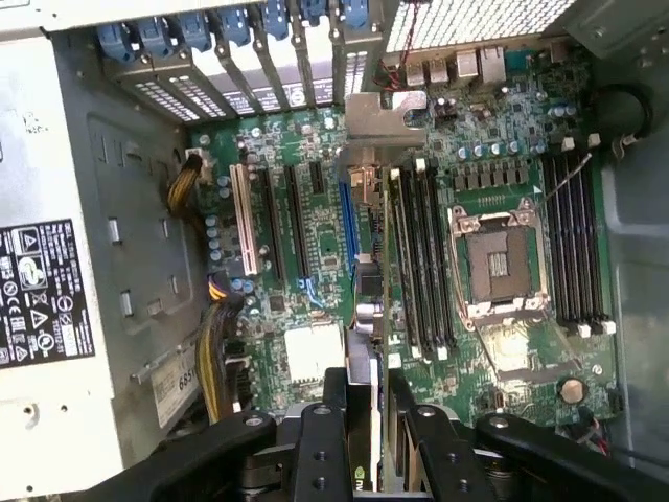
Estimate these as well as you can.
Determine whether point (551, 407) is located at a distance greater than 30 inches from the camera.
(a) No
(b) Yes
(a) No
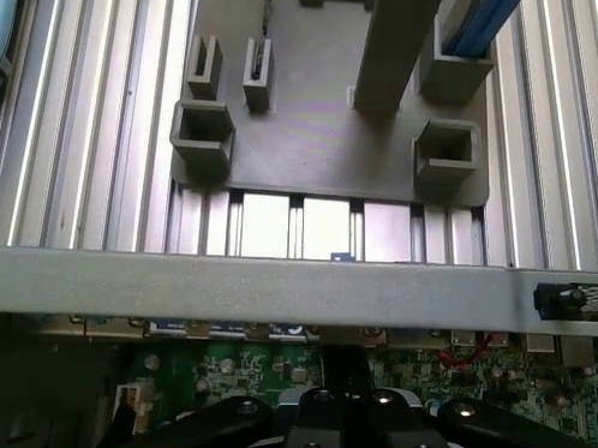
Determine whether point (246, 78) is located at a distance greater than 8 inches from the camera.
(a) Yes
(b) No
(a) Yes
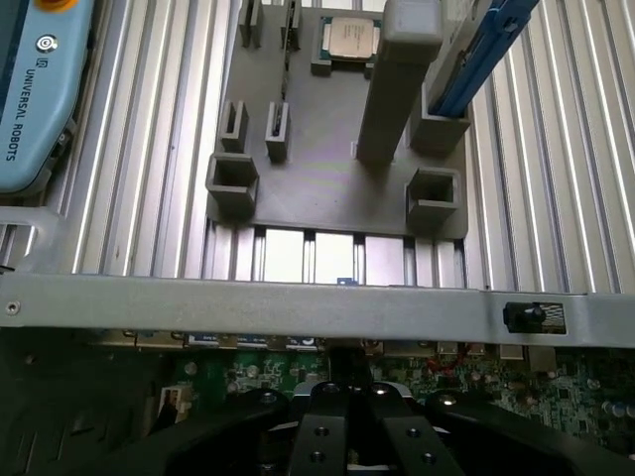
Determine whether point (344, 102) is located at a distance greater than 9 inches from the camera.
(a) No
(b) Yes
(b) Yes
